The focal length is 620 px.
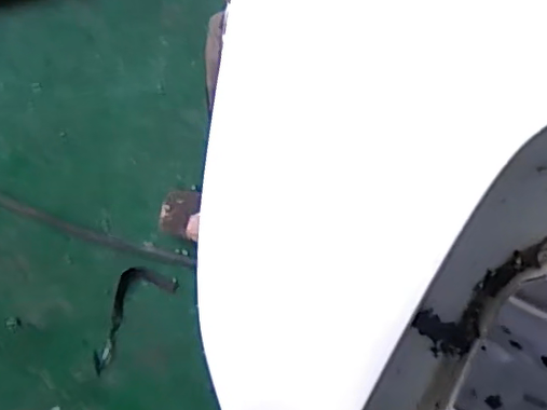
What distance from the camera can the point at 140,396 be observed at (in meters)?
1.183

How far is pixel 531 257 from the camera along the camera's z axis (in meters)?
0.326

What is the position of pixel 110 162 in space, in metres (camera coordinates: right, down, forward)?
(-0.291, -0.079, 1.088)

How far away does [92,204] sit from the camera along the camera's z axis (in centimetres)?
109.2

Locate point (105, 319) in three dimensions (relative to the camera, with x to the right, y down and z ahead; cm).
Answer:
(-31.2, 20.5, 116.8)

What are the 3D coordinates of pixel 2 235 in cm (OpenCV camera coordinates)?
(-49.9, 5.3, 113.7)

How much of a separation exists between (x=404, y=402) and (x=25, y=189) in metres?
0.887

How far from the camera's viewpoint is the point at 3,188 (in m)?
1.093

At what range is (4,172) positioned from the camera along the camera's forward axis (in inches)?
42.76

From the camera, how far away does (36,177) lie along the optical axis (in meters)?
1.087

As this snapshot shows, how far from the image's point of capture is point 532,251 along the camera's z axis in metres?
0.325

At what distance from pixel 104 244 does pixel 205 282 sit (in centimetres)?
76.0

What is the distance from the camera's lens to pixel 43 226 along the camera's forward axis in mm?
1120

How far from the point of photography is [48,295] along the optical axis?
117.4 cm

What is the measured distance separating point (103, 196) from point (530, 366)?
716mm
